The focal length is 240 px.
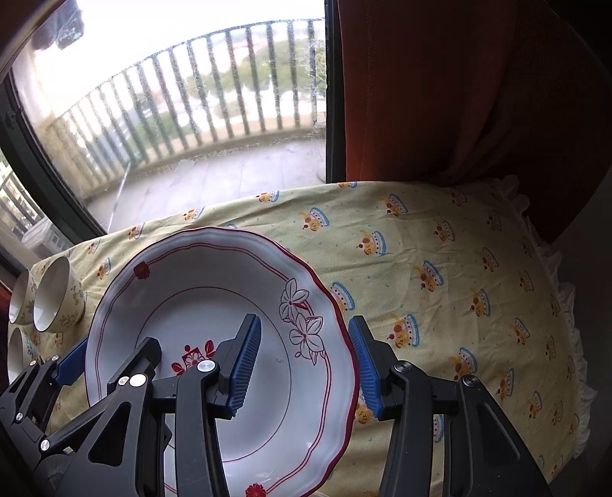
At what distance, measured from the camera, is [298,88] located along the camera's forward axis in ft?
4.721

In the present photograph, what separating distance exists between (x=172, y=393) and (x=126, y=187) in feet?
7.543

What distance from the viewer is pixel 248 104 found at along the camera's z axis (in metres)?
1.507

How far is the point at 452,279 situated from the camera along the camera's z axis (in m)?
0.251

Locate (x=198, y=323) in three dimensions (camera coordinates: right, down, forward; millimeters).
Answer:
(-65, 38, 133)

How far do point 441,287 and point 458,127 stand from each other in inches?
8.39

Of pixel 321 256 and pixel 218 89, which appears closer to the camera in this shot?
pixel 321 256

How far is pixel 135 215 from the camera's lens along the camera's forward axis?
1.412 meters

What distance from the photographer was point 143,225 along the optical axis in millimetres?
323

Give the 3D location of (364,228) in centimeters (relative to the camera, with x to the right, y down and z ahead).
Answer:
(7.9, -4.4, 29.7)

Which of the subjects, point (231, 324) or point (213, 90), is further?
point (213, 90)

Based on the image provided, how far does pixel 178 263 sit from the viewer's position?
0.134 meters

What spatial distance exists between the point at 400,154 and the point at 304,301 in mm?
300

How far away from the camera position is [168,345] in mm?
128

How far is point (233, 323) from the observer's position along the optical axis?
0.131 m

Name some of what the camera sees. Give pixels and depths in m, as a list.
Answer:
- yellow tablecloth [459,268]: 0.259 m
- orange curtain [459,96]: 0.184 m

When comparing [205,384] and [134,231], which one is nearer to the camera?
[205,384]

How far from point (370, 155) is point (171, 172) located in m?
1.851
